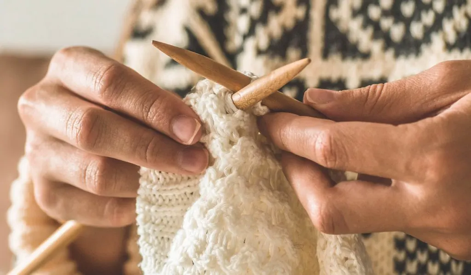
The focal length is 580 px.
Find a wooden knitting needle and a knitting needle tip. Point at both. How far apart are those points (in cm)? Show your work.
Wooden knitting needle: at (232, 80), depth ≈ 26.1 cm
Knitting needle tip: at (268, 84), depth ≈ 24.6 cm
Difference across the image ≈ 1.6 cm
Depth difference = 26.1 - 24.6 = 1.5 cm
Straight-line distance = √(difference across the image² + depth difference²) = √(1.6² + 1.5²) = 2.2 cm
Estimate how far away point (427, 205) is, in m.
0.244
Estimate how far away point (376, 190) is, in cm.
24.9
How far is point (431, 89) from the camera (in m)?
0.259
